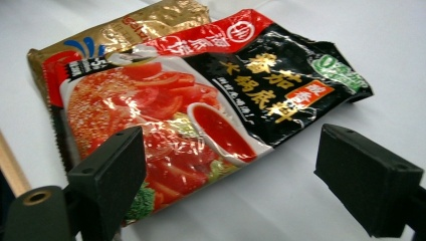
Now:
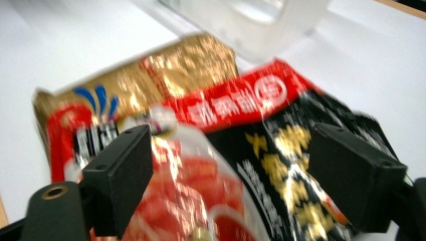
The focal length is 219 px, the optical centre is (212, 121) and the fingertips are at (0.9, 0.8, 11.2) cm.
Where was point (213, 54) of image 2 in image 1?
[188, 10]
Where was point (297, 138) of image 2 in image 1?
[266, 62]
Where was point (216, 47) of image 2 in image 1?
[191, 5]
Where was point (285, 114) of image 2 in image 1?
[255, 46]
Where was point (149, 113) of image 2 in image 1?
[133, 51]
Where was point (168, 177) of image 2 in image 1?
[151, 85]
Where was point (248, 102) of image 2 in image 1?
[221, 41]
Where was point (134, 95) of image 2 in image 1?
[119, 42]
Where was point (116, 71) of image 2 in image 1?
[101, 26]
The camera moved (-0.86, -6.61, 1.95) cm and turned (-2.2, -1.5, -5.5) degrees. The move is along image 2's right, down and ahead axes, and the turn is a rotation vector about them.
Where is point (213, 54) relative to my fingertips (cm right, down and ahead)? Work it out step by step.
Same point in image 1: (188, 10)
Lens distortion: small
Corrected for the turn = (188, 10) rotated by (2.2, 1.5, 5.5) degrees = (205, -2)
Parallax in y = -2 − 54 = -56 px
Pixels from centre = -2 − 121 = -123 px
Depth = (focal length × move down − pixels from centre × move ahead) ÷ parallax = (219 × (-6.61) − (-123) × 1.95) ÷ (-56) = (-1447.59 − (-239.85)) ÷ (-56) = -1207.74 ÷ (-56) = 21.6 cm
Right of the camera = (x − centre x) × depth ÷ focal length = (213 − 212) × 21.6 ÷ 219 = 0.1 cm
Down from the camera = (y − centre y) × depth ÷ focal length = (54 − 121) × 21.6 ÷ 219 = -6.6 cm
From the fingertips = (right, down, depth) − fingertips = (0.1, -6.6, 21.6) − (0.9, 0.8, 11.2) = (-0.8, -7.4, 10.4) cm
Between the fingers? no
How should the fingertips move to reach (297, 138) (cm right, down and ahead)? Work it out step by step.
Same point in image 1: (266, 62)
Lens distortion: small
Corrected for the turn = (266, 62) rotated by (2.2, 1.5, 5.5) degrees = (279, 58)
Parallax in y = 58 − 138 = -80 px
Pixels from centre = 58 − 121 = -63 px
Depth = (focal length × move down − pixels from centre × move ahead) ÷ parallax = (219 × (-6.61) − (-63) × 1.95) ÷ (-80) = (-1447.59 − (-122.85)) ÷ (-80) = -1324.74 ÷ (-80) = 16.6 cm
Right of the camera = (x − centre x) × depth ÷ focal length = (297 − 212) × 16.6 ÷ 219 = 6.4 cm
Down from the camera = (y − centre y) × depth ÷ focal length = (138 − 121) × 16.6 ÷ 219 = 1.3 cm
From the fingertips = (right, down, depth) − fingertips = (6.4, 1.3, 16.6) − (0.9, 0.8, 11.2) = (5.5, 0.5, 5.4) cm
Between the fingers? no
